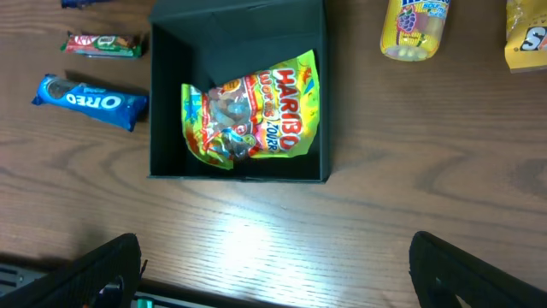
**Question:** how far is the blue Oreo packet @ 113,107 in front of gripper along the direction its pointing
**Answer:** ~29.7 centimeters.

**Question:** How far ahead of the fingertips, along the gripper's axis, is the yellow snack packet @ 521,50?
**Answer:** ~19.5 centimeters.

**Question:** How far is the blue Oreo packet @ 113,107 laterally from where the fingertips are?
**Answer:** 21.9 centimeters left.

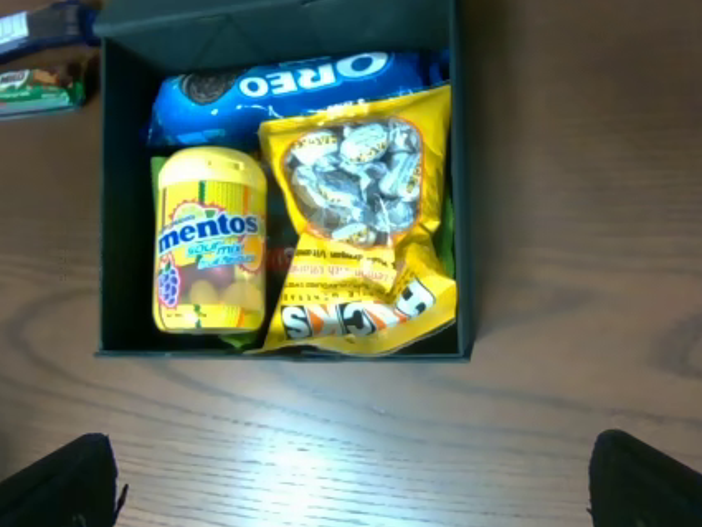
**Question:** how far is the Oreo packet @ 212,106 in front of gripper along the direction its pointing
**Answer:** ~25.9 centimeters.

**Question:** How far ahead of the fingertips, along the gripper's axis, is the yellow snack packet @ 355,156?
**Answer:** ~20.9 centimeters.

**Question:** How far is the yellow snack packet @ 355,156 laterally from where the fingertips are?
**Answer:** 0.4 centimeters right.

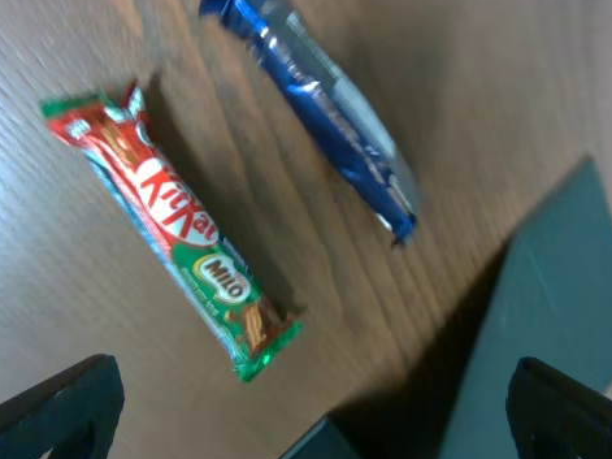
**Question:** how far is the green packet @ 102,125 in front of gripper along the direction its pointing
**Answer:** ~7.3 centimeters.

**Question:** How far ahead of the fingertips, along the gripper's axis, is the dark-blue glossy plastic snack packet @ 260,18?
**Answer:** ~10.0 centimeters.

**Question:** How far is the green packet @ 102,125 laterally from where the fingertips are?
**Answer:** 7.1 centimeters left.

